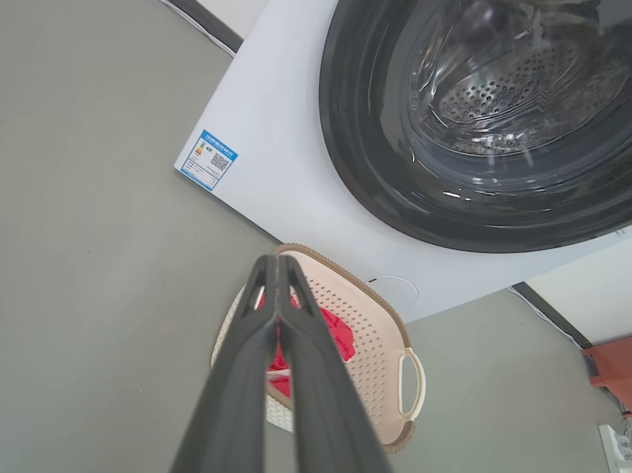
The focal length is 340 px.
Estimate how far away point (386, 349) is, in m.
0.566
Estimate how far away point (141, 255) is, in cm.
54.1
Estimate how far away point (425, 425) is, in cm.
66.9
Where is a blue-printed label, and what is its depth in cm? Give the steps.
Location: (211, 158)
Endpoints: (192, 149), (224, 173)
Span in the image = sqrt((224 - 192)**2 + (173 - 149)**2) = 40 px
Physical span ~ 7.0 cm
Distance = focal length * physical span / span in the image = 340 * 7.0 / 40 = 59.5 cm
